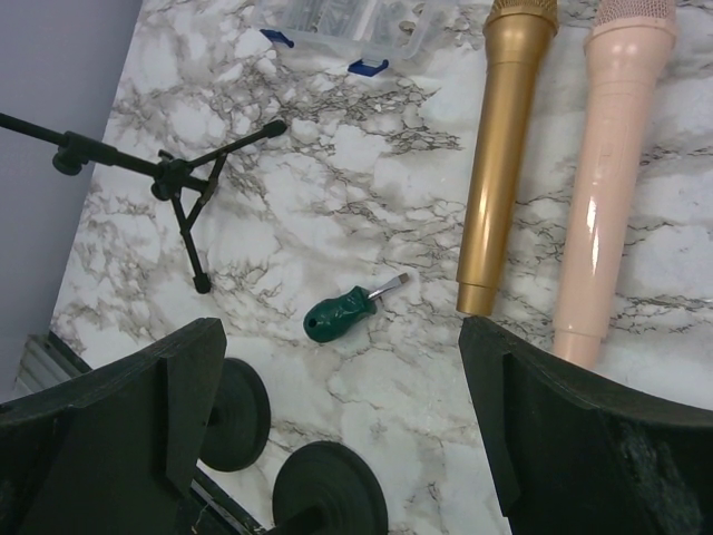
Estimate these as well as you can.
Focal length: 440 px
Q1. Tell me the distance from the viewpoint to the table at (368, 212). Tell me briefly.
A1. Somewhere near 382 mm.

Q2. Need depth of pixel (402, 191) from the camera. Tell me briefly.
A2. Somewhere near 366 mm.

Q3. Figure out the depth difference between pixel (271, 383) and the closer pixel (387, 436)
Tell me briefly.
A3. Looks like 68 mm.

Q4. How much farther from the viewer is pixel (214, 75) than pixel (101, 390)? Tell me briefly.
A4. Just about 432 mm.

Q5. From the camera, how far is pixel (592, 407)? Tell me briefly.
A5. Around 71 mm.

Q6. i need the depth for pixel (139, 360)
Tell me briefly.
A6. It's about 102 mm away.

